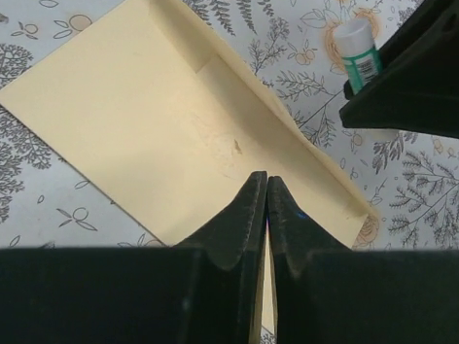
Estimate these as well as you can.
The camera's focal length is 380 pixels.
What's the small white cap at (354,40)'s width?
20 millimeters

